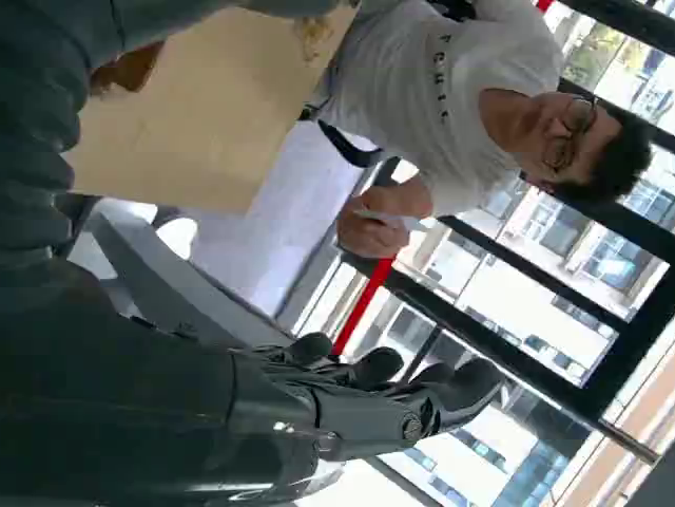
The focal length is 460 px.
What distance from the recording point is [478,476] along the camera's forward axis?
3588 millimetres

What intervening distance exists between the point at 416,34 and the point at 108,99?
80.6 centimetres

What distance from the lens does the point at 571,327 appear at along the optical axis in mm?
3265

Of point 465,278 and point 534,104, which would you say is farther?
point 465,278

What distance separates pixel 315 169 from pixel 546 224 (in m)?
1.787

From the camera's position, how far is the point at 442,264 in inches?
144.78

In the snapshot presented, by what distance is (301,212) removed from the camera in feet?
10.058

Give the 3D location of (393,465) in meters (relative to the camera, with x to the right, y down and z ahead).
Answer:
(0.486, 1.810, 3.846)

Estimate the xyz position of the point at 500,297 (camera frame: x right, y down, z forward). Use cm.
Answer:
(128.2, 34.4, 348.2)

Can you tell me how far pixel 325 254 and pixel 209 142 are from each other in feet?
10.346

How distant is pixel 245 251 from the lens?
2.677 m

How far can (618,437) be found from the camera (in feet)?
10.084

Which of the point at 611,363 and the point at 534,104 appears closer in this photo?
the point at 534,104

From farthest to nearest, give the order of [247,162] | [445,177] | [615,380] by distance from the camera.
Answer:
[615,380] → [445,177] → [247,162]

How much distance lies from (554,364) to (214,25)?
347.9 cm

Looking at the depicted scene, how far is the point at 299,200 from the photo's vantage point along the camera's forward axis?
115.72 inches

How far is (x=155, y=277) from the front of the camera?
1.494 meters

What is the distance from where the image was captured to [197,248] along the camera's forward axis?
2253mm

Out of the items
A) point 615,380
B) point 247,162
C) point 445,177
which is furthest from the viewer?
point 615,380

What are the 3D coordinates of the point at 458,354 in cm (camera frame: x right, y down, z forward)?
(99.6, 82.9, 367.2)

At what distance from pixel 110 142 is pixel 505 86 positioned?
0.801 meters

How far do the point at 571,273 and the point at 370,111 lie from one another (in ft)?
8.933

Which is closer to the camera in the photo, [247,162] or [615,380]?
[247,162]
